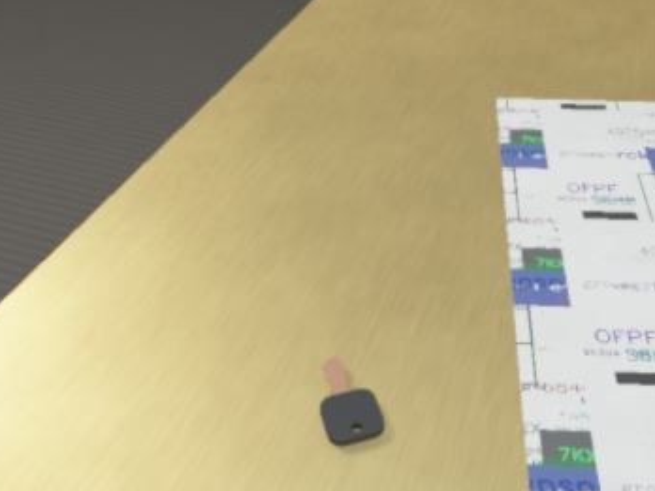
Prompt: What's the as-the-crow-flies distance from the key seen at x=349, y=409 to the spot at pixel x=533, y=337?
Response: 84 mm

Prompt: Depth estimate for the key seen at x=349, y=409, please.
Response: 289 mm

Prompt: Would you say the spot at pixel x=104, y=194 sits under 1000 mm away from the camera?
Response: nope

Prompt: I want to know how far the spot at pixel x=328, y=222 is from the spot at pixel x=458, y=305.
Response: 83 mm

